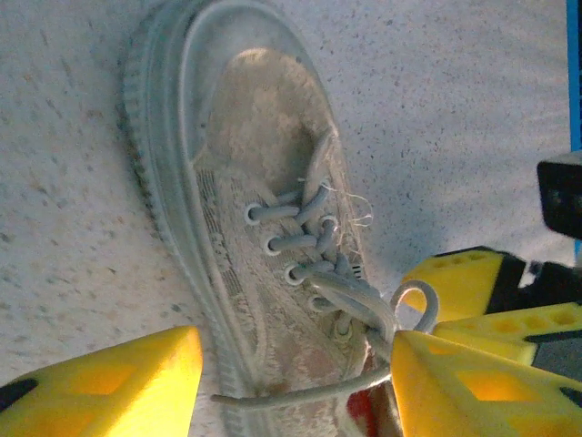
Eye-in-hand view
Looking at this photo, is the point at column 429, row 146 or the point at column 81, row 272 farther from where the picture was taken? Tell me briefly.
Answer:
The point at column 429, row 146, by depth.
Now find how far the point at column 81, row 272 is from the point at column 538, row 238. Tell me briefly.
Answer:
Around 48.9 cm, point to point.
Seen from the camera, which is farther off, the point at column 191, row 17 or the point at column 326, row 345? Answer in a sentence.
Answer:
It would be the point at column 326, row 345.
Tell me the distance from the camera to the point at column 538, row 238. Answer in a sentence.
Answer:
It's roughly 43.5 cm from the lens.
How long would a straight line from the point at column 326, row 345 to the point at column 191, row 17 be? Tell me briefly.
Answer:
approx 13.5 cm
